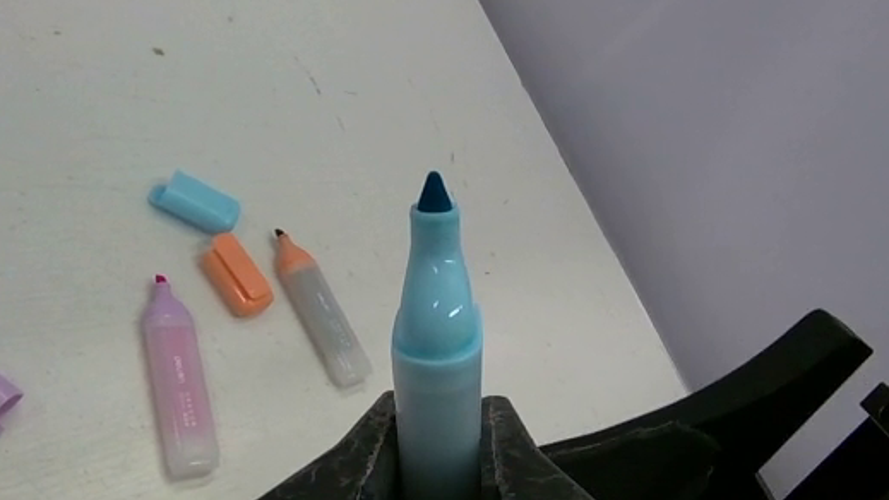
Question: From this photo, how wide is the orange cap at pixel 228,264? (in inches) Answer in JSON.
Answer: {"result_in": 0.9}

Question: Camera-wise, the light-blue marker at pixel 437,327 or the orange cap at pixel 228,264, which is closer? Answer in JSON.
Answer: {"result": "light-blue marker"}

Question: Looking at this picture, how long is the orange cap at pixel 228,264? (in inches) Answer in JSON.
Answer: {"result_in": 1.7}

